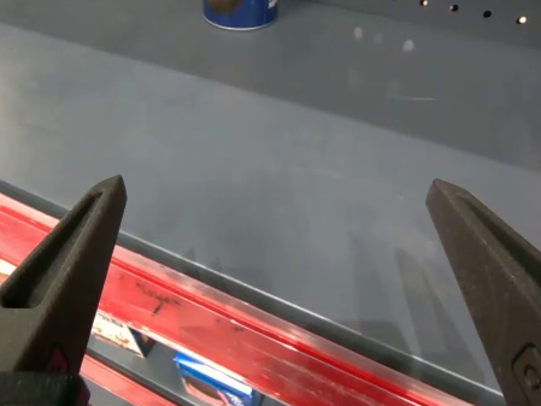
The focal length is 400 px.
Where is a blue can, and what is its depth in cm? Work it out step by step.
Location: (237, 5)
Opposite edges: (204, 7), (276, 7)
Span in the image = 276 − 204 = 72 px
True span ≈ 7.6 cm
Depth = focal length × true span / span in the image = 400 × 7.6 / 72 = 42.2 cm
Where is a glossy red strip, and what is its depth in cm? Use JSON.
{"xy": [340, 388], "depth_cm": 19.4}
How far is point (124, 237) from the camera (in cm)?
23.1
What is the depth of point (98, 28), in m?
0.40
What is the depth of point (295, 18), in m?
0.42
